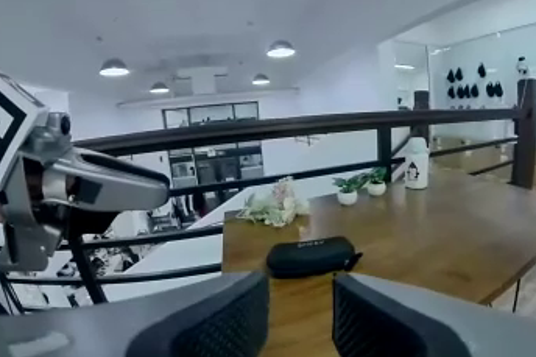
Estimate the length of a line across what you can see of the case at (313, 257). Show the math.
Actual size ≈ 16.7 cm
Endpoints: (266, 263), (357, 252)
Apparent size = √((357 − 266)² + (263 − 252)²) = 92 px
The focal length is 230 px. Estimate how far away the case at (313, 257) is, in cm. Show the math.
Depth = focal length × actual size / apparent size = 230 × 16.7 / 92 = 41.8 cm
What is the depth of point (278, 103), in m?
6.285
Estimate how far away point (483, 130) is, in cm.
329.5
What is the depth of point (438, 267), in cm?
37.6
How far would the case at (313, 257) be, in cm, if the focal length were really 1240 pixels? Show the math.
Depth = focal length × actual size / apparent size = 1240 × 16.7 / 92 = 225.1 cm
